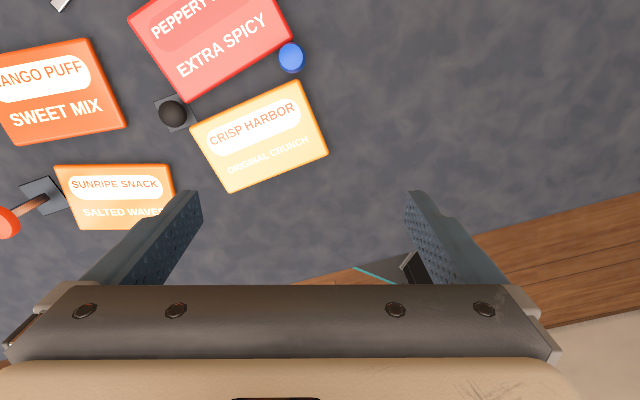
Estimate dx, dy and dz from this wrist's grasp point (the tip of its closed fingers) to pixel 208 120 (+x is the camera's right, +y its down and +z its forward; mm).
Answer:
(-180, -138, 342)

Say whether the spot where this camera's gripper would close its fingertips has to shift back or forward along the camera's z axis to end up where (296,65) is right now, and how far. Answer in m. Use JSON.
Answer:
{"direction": "forward", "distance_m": 0.288}

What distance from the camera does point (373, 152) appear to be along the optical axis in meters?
0.549

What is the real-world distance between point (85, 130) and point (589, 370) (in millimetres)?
2406

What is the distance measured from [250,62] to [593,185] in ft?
2.227

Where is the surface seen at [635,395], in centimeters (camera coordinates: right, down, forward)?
(155.5, 96.3, 147.1)

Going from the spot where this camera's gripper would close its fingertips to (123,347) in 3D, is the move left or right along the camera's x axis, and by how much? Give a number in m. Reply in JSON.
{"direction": "left", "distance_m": 0.030}

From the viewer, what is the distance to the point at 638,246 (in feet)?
5.257

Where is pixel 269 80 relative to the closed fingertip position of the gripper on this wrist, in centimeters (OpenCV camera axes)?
(-7.4, -20.1, 32.9)

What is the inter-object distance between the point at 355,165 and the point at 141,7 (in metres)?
0.411

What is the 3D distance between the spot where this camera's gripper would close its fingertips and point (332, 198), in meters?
0.428

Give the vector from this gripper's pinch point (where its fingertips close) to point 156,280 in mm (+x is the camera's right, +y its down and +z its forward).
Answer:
(-55, 28, -46)

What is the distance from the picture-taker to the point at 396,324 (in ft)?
0.215

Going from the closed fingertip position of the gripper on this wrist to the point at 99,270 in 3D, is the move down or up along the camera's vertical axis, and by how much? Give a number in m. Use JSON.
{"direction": "down", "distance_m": 0.020}

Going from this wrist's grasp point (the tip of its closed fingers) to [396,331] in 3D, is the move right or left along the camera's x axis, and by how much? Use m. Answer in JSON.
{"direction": "right", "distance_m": 0.025}

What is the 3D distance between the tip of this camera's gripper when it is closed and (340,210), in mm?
442

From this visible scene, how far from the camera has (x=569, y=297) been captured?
1762 millimetres

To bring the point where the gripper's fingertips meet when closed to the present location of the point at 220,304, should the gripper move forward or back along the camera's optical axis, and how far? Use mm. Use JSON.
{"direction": "back", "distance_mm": 93}

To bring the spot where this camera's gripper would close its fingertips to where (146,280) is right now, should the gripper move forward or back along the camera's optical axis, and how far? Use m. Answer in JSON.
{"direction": "back", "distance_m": 0.055}

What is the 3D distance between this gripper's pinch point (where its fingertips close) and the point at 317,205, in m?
0.433
